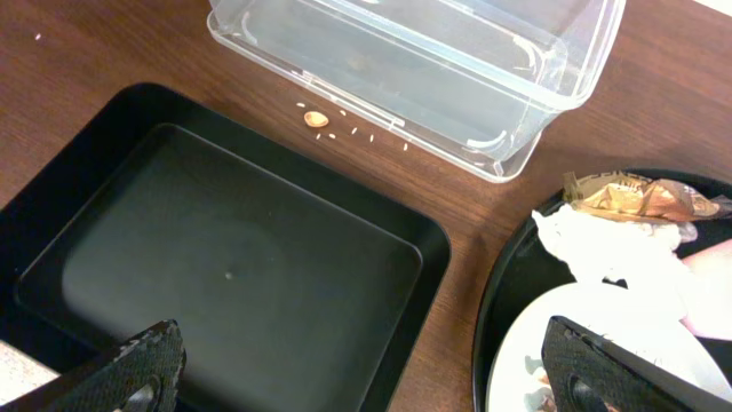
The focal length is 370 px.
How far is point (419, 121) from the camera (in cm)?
32.8
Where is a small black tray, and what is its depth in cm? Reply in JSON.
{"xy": [178, 222], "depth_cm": 28.1}
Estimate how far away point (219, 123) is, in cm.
28.4
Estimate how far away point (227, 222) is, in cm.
28.4
